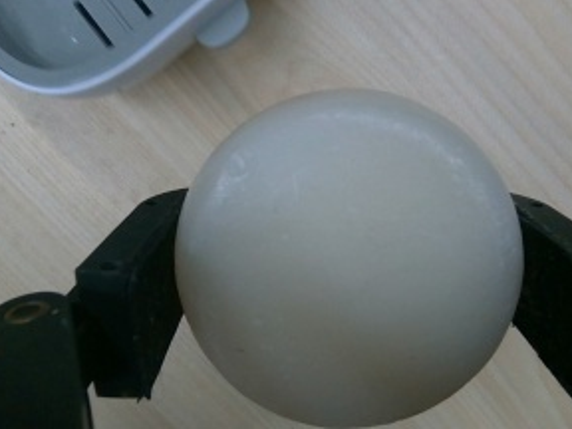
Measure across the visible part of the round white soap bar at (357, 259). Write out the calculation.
Real size ≈ 6.2 cm
Opposite edges: (177, 259), (521, 259)
Size in the image = 521 − 177 = 344 px
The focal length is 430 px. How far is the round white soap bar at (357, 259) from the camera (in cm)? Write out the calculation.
Depth = focal length × real size / size in the image = 430 × 6.2 / 344 = 7.8 cm
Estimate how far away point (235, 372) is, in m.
0.082
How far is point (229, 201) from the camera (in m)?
0.075
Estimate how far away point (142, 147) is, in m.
0.180
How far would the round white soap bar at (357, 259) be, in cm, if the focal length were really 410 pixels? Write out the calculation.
Depth = focal length × real size / size in the image = 410 × 6.2 / 344 = 7.4 cm
